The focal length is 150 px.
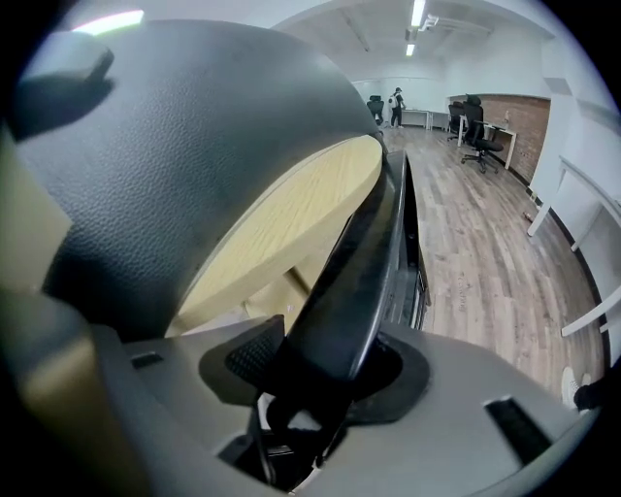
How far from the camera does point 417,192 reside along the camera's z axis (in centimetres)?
132.5
